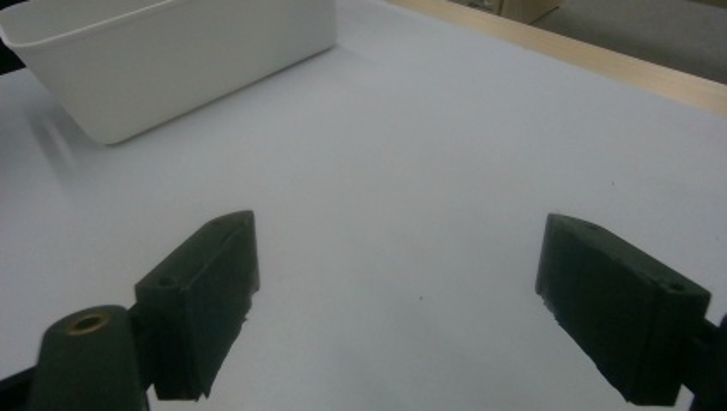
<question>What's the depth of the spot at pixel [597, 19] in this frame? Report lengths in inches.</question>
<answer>71.8 in.</answer>
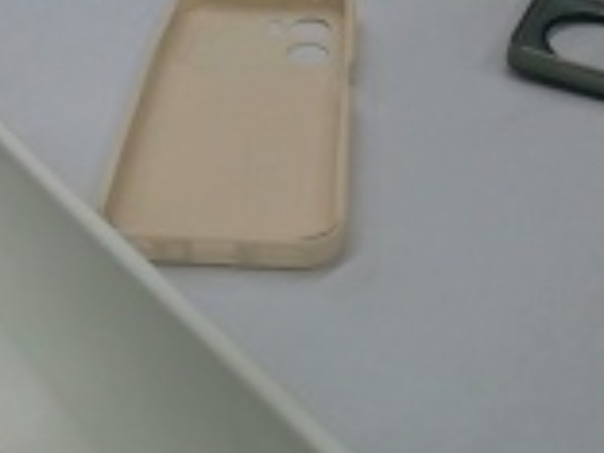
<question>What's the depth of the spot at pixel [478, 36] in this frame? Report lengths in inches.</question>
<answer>14.9 in.</answer>
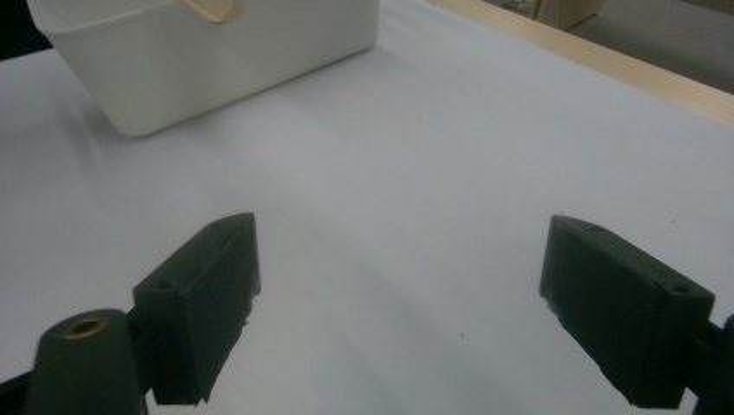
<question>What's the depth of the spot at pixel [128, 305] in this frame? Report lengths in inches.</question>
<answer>8.4 in.</answer>
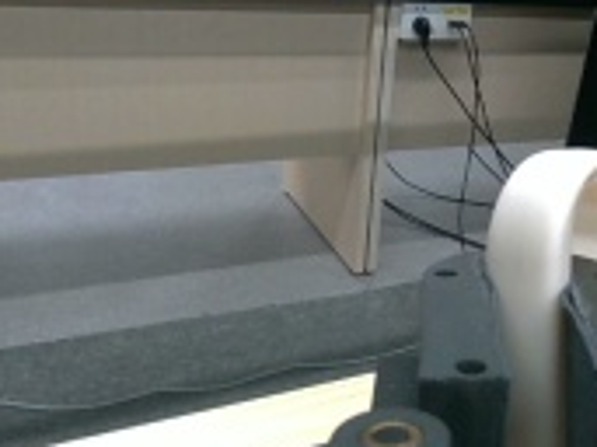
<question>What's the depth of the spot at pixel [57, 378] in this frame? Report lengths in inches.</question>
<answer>62.3 in.</answer>
